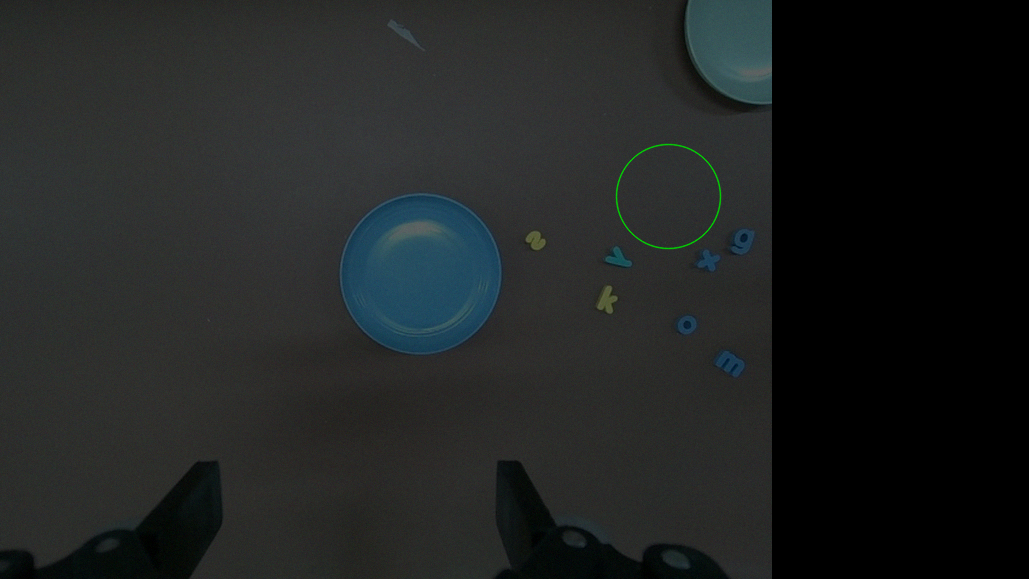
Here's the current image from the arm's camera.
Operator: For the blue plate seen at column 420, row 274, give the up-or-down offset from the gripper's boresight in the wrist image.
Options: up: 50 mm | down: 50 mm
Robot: up: 50 mm
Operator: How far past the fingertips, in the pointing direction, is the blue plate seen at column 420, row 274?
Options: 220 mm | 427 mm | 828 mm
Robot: 427 mm
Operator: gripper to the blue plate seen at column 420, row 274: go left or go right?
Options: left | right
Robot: right
